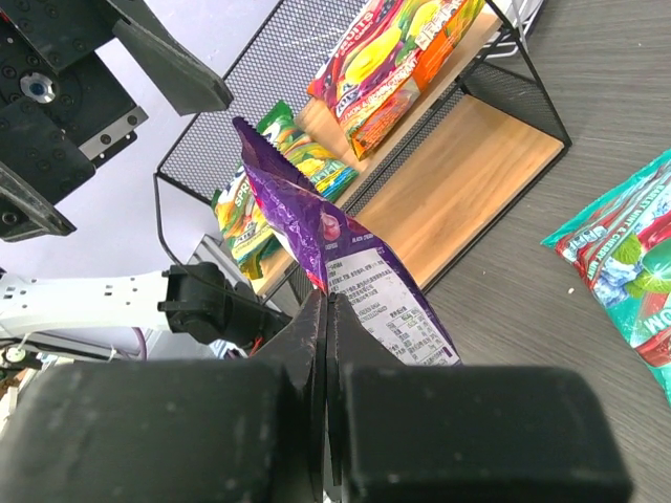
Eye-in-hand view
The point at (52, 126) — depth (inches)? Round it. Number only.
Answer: 8
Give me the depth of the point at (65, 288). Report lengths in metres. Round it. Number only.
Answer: 0.49
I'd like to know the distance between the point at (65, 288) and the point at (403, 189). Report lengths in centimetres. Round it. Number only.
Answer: 42
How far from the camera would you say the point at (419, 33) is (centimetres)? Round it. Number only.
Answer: 28
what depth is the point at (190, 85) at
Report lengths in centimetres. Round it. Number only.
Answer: 21
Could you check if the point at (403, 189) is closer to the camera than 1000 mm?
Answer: Yes.
